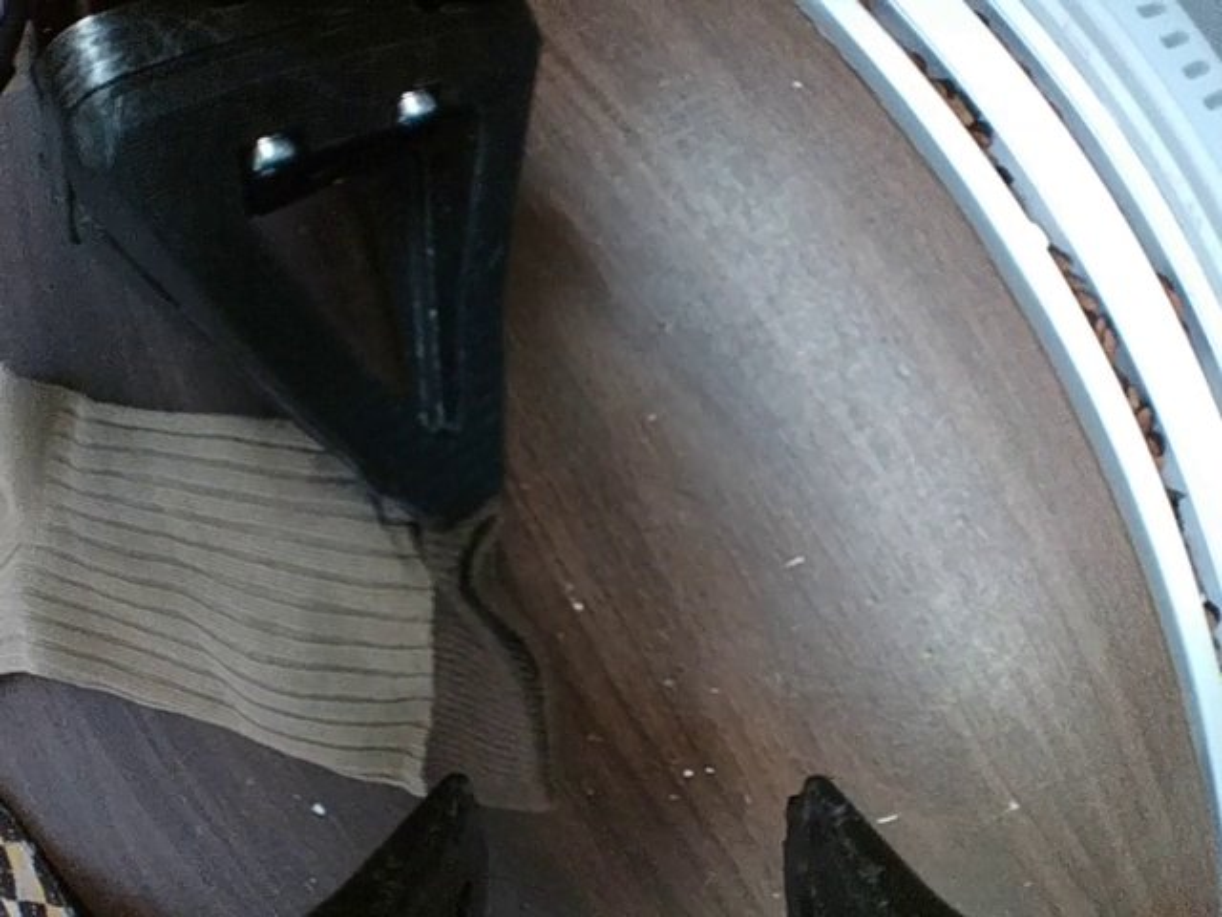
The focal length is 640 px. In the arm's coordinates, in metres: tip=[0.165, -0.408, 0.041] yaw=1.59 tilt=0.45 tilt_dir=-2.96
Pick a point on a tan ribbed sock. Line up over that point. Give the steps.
Tan ribbed sock: at (201, 568)
Going straight down, the gripper lands at: (646, 737)
Offset right in the image ≈ -0.105 m
Offset up in the image ≈ 0.031 m
Image right, in the arm's axes = (cos(yaw), sin(yaw)) = (cos(1.59), sin(1.59)) = (-0.019, 1.000)
Image up, in the arm's axes = (-sin(yaw), cos(yaw)) = (-1.000, -0.019)
Move = offset right × image right + offset up × image up = -0.105 × (-0.019, 1.000) + 0.031 × (-1.000, -0.019) = (-0.029, -0.106) m
Goal = tip + move = (0.165, -0.408) + (-0.029, -0.106) = (0.136, -0.514) m
Distance to move = √((-0.029)² + (-0.106)²) = 0.110 m
Lined up before moving (within 0.02 m)? 0.110 ≥ 0.02, so no
